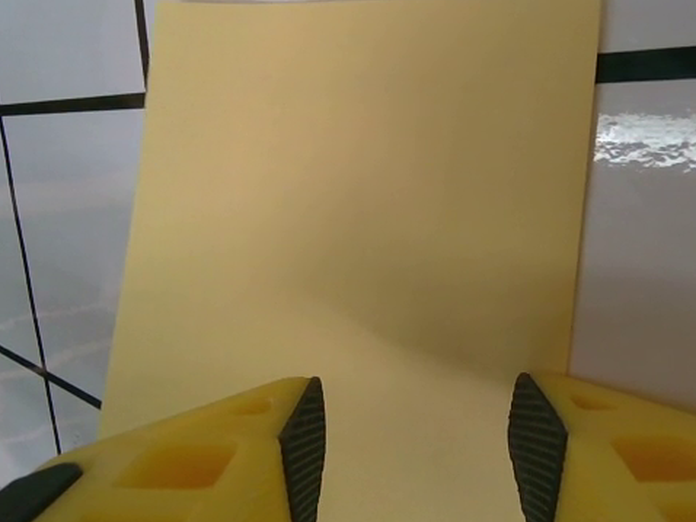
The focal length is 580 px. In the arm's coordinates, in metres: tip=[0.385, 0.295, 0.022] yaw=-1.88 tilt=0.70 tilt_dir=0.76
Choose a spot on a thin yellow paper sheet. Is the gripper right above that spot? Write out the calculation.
Thin yellow paper sheet: at (357, 218)
Spot straight below the gripper: (455, 380)
Offset right in the picture: about -0.020 m
Offset up in the picture: about 0.027 m
Picture right, in the arm's axes = (cos(yaw), sin(yaw)) = (cos(-1.88), sin(-1.88)) = (-0.304, -0.953)
Picture up, in the arm's axes = (-sin(yaw), cos(yaw)) = (0.953, -0.304)
Move = offset right * picture right + offset up * picture up = -0.020 * (-0.304, -0.953) + 0.027 * (0.953, -0.304) = (0.032, 0.011) m
Target = tip + move = (0.385, 0.295) + (0.032, 0.011) = (0.417, 0.306) m
Length of the move = sqrt(0.032^2 + 0.011^2) = 0.034 m
Lined up (within 0.02 m)? 0.034 >= 0.02, so no
